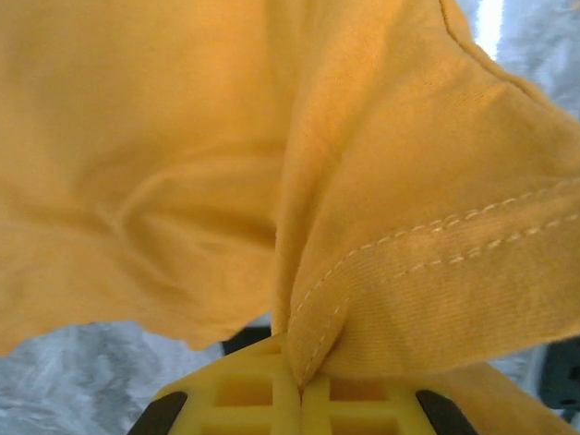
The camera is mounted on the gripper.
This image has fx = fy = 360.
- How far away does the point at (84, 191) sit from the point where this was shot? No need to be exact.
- Around 22 centimeters
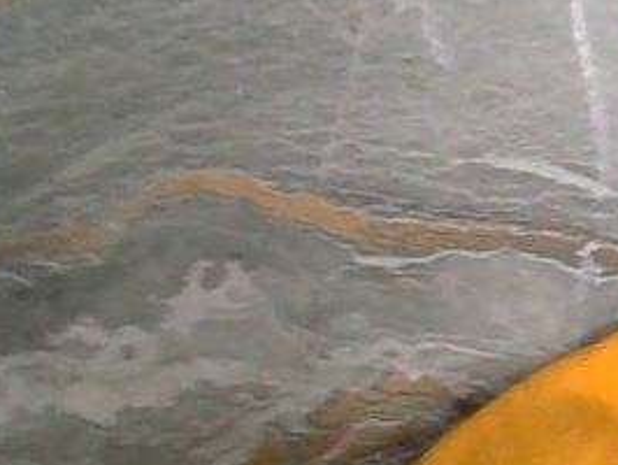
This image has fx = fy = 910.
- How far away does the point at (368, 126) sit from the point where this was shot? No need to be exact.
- Around 11 centimeters
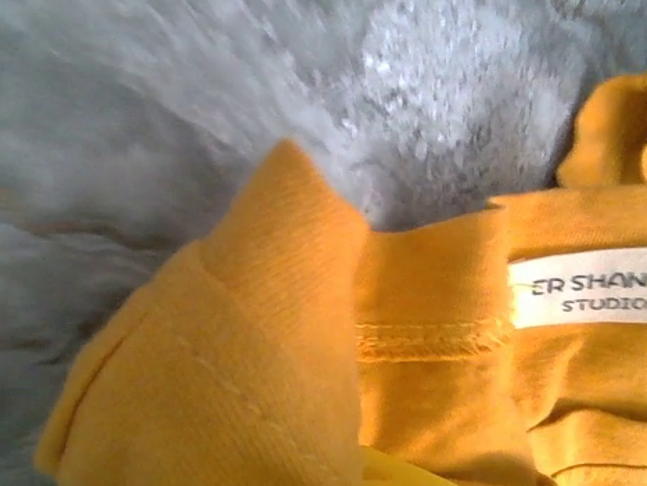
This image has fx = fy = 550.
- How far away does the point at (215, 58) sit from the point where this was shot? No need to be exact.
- Around 8 centimeters
